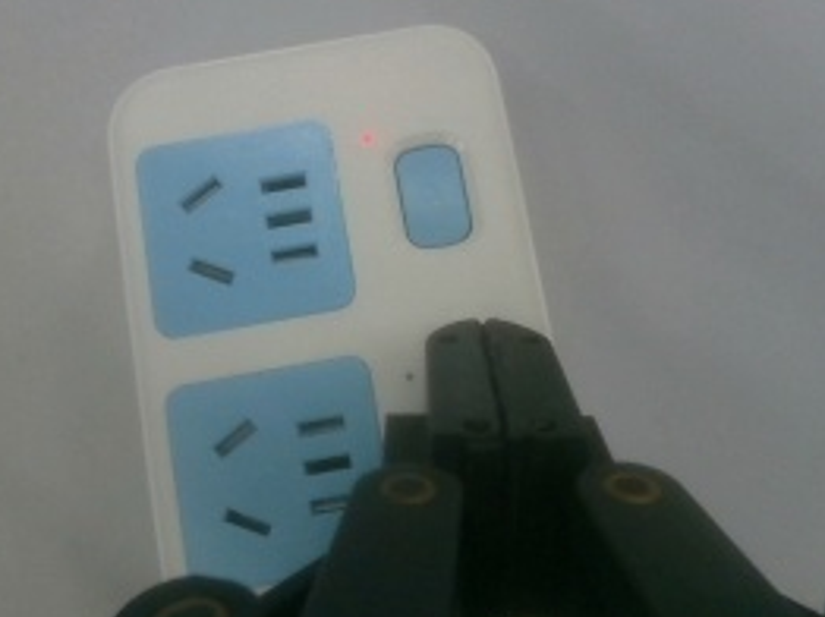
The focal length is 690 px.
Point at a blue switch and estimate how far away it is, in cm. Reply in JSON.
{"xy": [432, 193], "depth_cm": 11.9}
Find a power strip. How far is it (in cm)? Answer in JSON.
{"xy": [275, 237], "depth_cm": 11.7}
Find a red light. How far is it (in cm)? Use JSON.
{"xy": [366, 140], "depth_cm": 12.1}
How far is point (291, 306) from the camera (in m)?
0.12
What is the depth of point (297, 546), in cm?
11.0
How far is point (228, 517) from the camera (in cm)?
11.0
